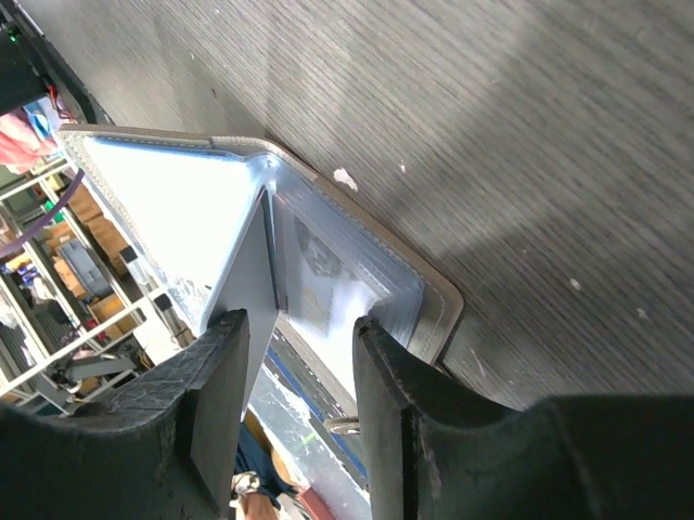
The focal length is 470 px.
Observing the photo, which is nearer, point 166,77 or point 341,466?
point 166,77

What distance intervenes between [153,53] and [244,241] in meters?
0.109

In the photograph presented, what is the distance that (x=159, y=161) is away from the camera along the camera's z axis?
155 millimetres

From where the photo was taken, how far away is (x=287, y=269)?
17.3cm

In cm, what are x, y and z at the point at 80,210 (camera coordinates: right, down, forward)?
(-217.4, -40.3, 365.4)

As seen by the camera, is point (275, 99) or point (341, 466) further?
point (341, 466)

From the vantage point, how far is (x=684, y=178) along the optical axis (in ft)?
0.220

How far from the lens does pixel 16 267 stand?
3.574 metres

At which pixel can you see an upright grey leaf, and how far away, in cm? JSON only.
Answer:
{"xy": [254, 282], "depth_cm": 16.7}

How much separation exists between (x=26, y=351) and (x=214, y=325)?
414.2 centimetres

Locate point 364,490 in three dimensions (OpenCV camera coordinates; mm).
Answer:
(13, 176, 357)

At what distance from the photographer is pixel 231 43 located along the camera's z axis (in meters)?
0.141

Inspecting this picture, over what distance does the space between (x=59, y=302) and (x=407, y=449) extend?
4.123 meters

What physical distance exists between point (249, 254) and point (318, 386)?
0.173 meters

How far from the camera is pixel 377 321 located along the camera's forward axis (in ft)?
0.476

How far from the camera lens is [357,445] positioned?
317 mm

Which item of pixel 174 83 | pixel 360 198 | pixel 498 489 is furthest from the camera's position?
pixel 174 83

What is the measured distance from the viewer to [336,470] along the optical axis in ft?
1.375
